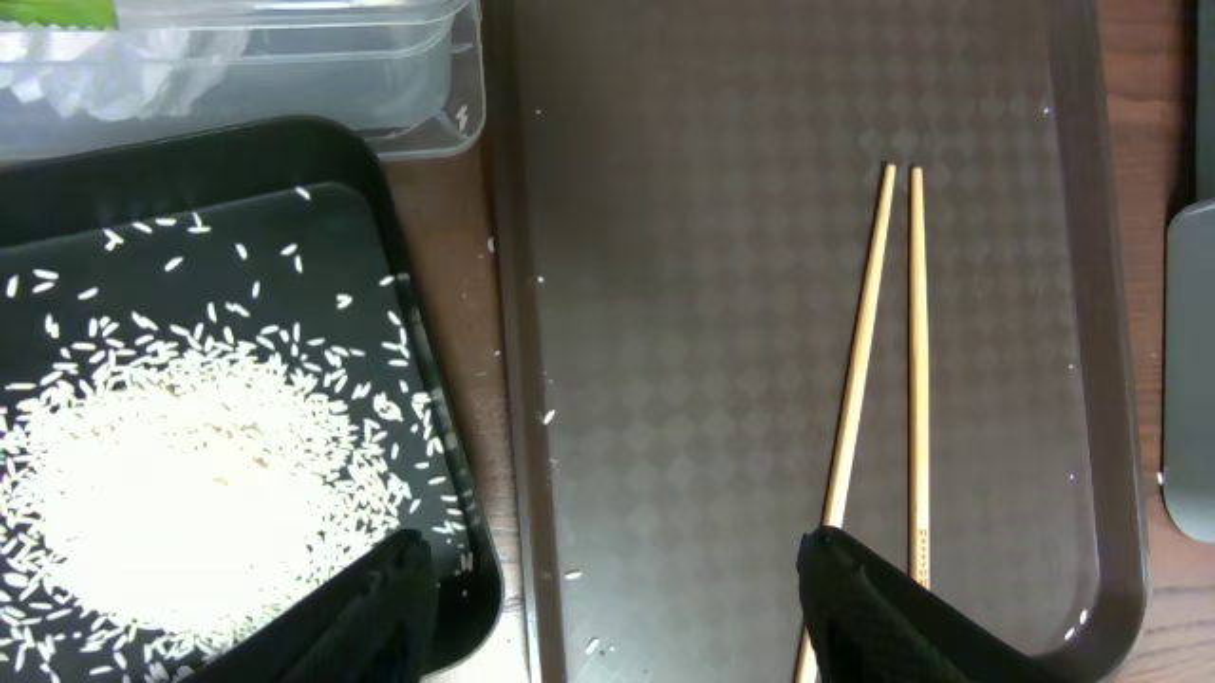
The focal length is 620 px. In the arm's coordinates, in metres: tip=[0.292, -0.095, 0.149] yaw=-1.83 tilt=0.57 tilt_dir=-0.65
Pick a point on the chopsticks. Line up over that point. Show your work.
Chopsticks: pixel (921, 342)
Spot straight below the gripper: (514, 451)
Offset right in the image: about 0.188 m
Offset up in the image: about 0.049 m
Image right, in the arm's axes = (cos(yaw), sin(yaw)) = (cos(-1.83), sin(-1.83)) = (-0.256, -0.967)
Image up, in the arm's axes = (-sin(yaw), cos(yaw)) = (0.967, -0.256)
Move = offset right * image right + offset up * image up = 0.188 * (-0.256, -0.967) + 0.049 * (0.967, -0.256) = (-0.001, -0.194) m
Target = tip + move = (0.292, -0.095) + (-0.001, -0.194) = (0.291, -0.289) m
Length of the move = sqrt((-0.001)^2 + (-0.194)^2) = 0.194 m
Lined up before moving (within 0.02 m)? 0.194 >= 0.02, so no
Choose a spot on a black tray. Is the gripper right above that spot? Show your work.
Black tray: pixel (230, 156)
Spot straight below the gripper: (514, 451)
Offset right in the image: about -0.098 m
Offset up in the image: about 0.102 m
Image right, in the arm's axes = (cos(yaw), sin(yaw)) = (cos(-1.83), sin(-1.83)) = (-0.256, -0.967)
Image up, in the arm's axes = (-sin(yaw), cos(yaw)) = (0.967, -0.256)
Move = offset right * image right + offset up * image up = -0.098 * (-0.256, -0.967) + 0.102 * (0.967, -0.256) = (0.124, 0.069) m
Target = tip + move = (0.292, -0.095) + (0.124, 0.069) = (0.416, -0.026) m
Length of the move = sqrt(0.124^2 + 0.069^2) = 0.142 m
Lined up (within 0.02 m)? 0.142 >= 0.02, so no
